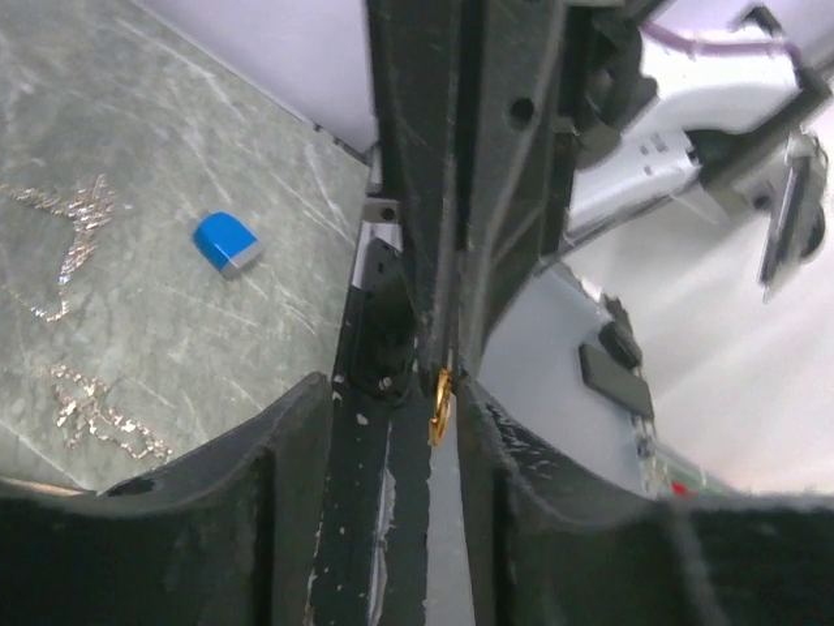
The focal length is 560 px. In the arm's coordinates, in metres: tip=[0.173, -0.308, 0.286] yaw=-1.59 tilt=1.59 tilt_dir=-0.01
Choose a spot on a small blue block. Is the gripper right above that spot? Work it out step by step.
Small blue block: pixel (227, 241)
Where the gripper would land: (104, 593)
Error right in the image ≈ 0.000 m
Error up in the image ≈ 0.274 m
Image right, in the arm's axes = (cos(yaw), sin(yaw)) = (cos(-1.59), sin(-1.59)) = (-0.019, -1.000)
Image up, in the arm's axes = (-sin(yaw), cos(yaw)) = (1.000, -0.019)
Move = error right * image right + error up * image up = 0.000 * (-0.019, -1.000) + 0.274 * (1.000, -0.019) = (0.274, -0.005) m
Target = tip + move = (0.173, -0.308) + (0.274, -0.005) = (0.447, -0.313) m
Distance to move = sqrt(0.274^2 + (-0.005)^2) = 0.274 m
Lined up (within 0.02 m)? 0.274 >= 0.02, so no
